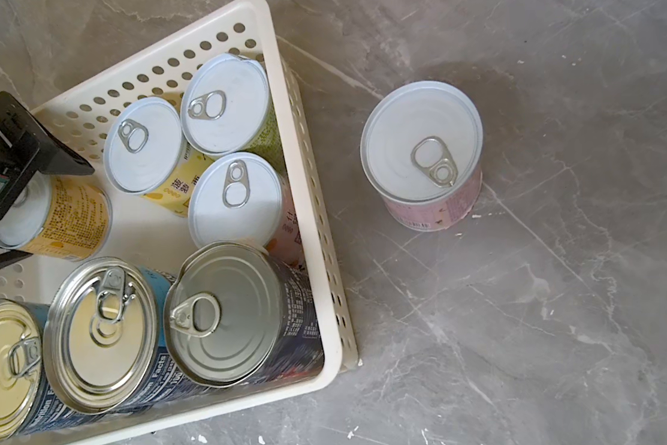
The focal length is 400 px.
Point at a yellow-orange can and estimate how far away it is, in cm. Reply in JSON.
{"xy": [55, 223], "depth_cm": 34.4}
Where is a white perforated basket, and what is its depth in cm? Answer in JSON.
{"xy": [151, 240], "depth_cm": 38.0}
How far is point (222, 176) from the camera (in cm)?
29.5
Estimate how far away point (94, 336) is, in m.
0.247
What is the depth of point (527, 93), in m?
0.296
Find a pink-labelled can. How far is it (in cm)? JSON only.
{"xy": [423, 133], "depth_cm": 25.2}
